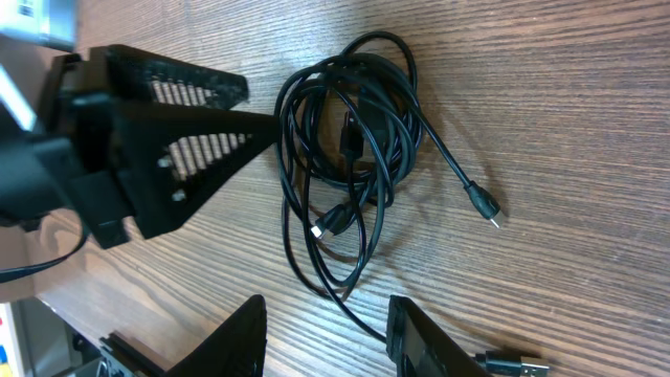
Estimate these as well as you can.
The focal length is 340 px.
### Give the straight-line distance between the smaller plug seen at (483, 199) and the tool tip. Reply in plain English.
Close to 11.3cm.

